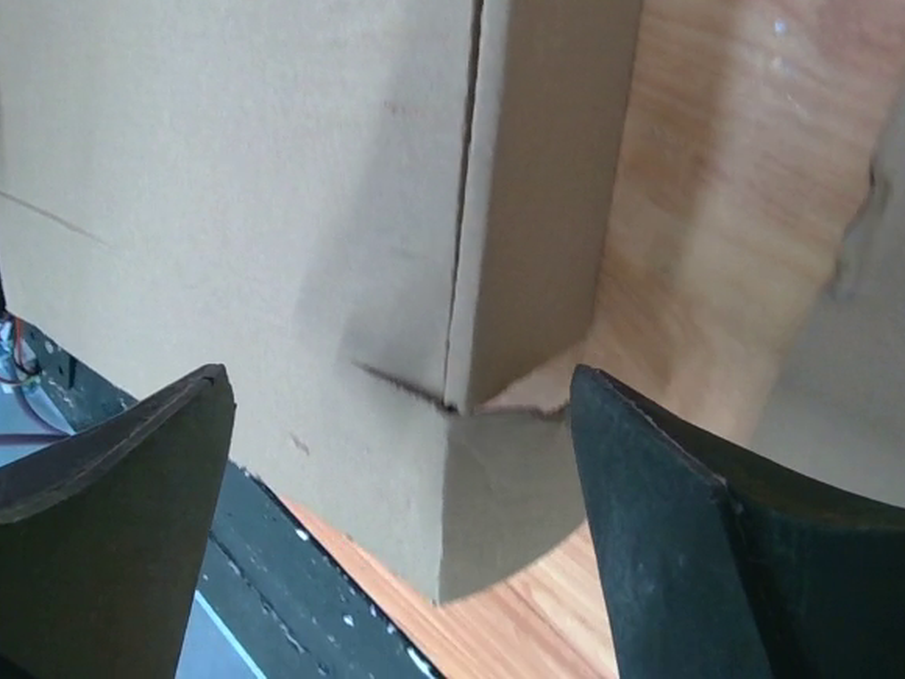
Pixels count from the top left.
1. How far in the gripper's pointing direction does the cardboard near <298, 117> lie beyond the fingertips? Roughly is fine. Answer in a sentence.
Along where the gripper points, the separation between its tips and the cardboard near <298, 117> is 5 cm.
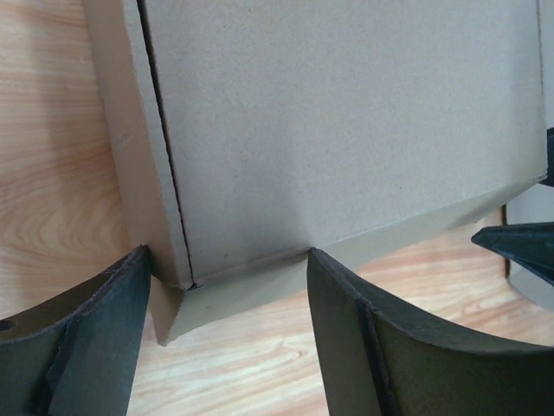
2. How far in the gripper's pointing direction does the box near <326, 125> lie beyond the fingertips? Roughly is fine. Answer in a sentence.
Along where the gripper points, the separation between its tips and the box near <326, 125> is 4 cm.
